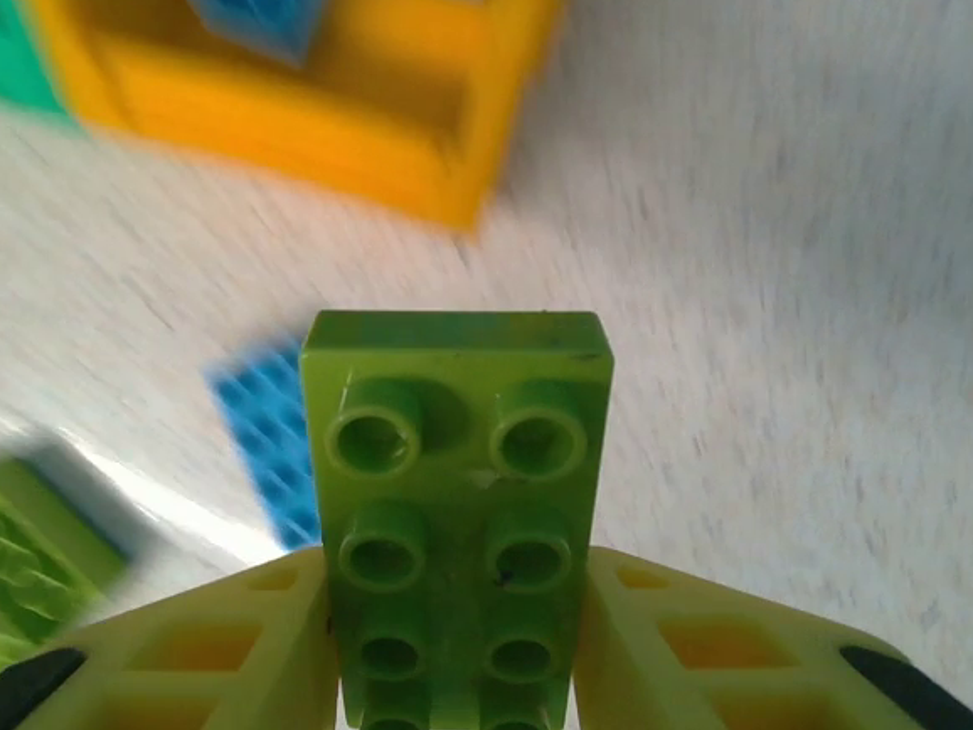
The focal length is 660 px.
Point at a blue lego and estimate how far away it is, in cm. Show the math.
Pixel: (258, 394)
Edge pixels: (253, 353), (273, 525)
Apparent span = sqrt((273 - 253)^2 + (525 - 353)^2) = 173 px
Physical span ≈ 5.4 cm
Depth = focal length * physical span / apparent span = 660 * 5.4 / 173 = 20.6 cm
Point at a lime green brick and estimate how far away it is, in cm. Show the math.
Pixel: (455, 424)
Edge pixels: (322, 521), (590, 523)
Apparent span = sqrt((590 - 322)^2 + (523 - 521)^2) = 268 px
Physical span ≈ 3.1 cm
Depth = focal length * physical span / apparent span = 660 * 3.1 / 268 = 7.6 cm
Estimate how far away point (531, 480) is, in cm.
7.1
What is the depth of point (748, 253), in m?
0.21
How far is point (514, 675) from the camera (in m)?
0.08
